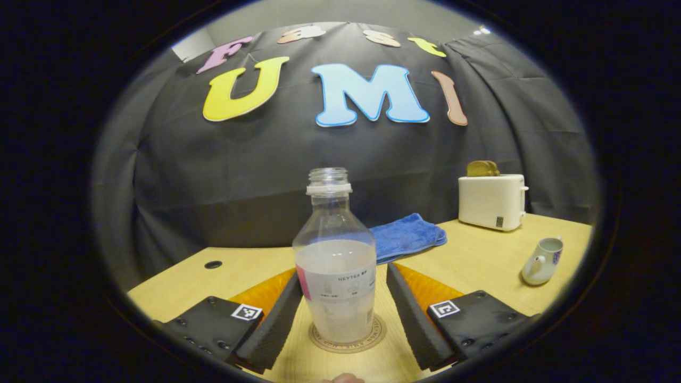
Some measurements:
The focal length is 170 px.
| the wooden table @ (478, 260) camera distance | 0.232 meters |
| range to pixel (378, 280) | 0.271 meters |
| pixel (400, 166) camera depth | 0.469 meters |
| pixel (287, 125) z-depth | 0.425 meters |
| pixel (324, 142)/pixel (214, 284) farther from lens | pixel (324, 142) |
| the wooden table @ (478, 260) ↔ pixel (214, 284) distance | 0.562 meters |
